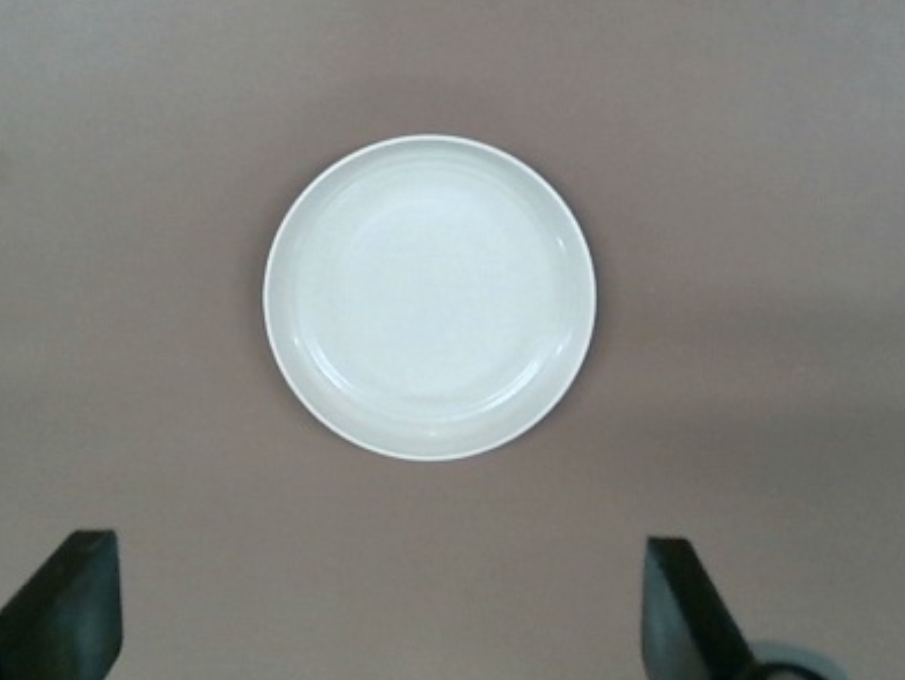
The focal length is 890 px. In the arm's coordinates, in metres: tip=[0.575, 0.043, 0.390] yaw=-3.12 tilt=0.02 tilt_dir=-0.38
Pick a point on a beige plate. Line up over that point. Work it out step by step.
Beige plate: at (431, 300)
Going straight down, the gripper lands at: (434, 260)
Gap right in the image ≈ -0.002 m
Gap up in the image ≈ -0.025 m
Image right, in the arm's axes = (cos(yaw), sin(yaw)) = (cos(-3.12), sin(-3.12)) = (-1.000, -0.022)
Image up, in the arm's axes = (-sin(yaw), cos(yaw)) = (0.022, -1.000)
Move = gap right × image right + gap up × image up = -0.002 × (-1.000, -0.022) + (-0.025) × (0.022, -1.000) = (0.001, 0.025) m
New position = tip + move = (0.575, 0.043) + (0.001, 0.025) = (0.576, 0.068) m
Distance to move = √(0.001² + 0.025²) = 0.025 m
Lined up to begin with (within 0.02 m)? 0.025 ≥ 0.02, so no
